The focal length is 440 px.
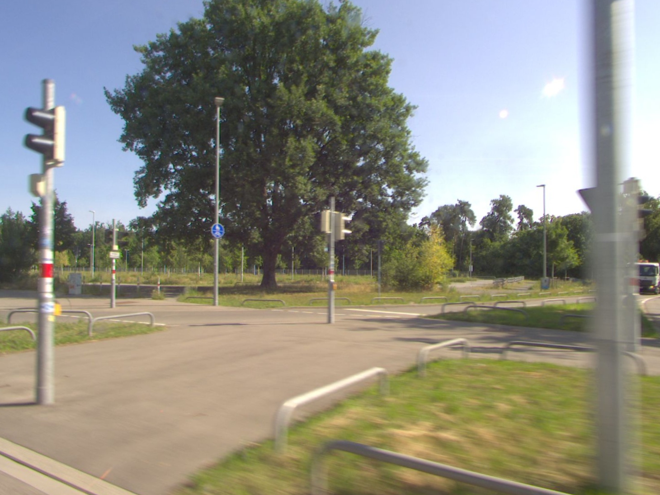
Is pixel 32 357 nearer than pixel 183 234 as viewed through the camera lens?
Yes

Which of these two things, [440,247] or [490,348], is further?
[440,247]

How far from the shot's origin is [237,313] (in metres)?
16.3

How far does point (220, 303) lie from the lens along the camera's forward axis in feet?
64.7

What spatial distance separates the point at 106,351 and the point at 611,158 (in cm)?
804

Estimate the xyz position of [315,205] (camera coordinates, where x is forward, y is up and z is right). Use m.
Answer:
(26.89, 2.45, -0.90)

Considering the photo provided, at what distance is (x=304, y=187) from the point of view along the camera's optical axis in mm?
24397

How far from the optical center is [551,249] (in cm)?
4336

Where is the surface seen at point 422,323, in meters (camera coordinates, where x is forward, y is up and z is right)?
(13.22, -2.18, 2.76)

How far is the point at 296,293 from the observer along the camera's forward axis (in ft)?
90.2

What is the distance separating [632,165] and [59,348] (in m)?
9.06

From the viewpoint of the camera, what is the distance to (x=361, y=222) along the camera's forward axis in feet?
94.1

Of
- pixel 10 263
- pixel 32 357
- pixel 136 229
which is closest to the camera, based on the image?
pixel 32 357

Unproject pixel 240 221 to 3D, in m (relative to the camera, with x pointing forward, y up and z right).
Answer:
(23.71, 1.35, -4.79)

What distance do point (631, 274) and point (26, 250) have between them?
117 ft

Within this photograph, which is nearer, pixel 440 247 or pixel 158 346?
pixel 158 346

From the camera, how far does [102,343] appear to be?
876 cm

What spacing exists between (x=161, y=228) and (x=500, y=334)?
3052 centimetres

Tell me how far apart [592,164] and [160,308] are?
17.2 meters

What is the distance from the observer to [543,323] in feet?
44.0

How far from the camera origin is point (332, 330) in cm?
1116

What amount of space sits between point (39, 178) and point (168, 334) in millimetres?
5958

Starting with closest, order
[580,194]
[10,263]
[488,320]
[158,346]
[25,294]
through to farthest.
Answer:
[158,346]
[580,194]
[488,320]
[25,294]
[10,263]
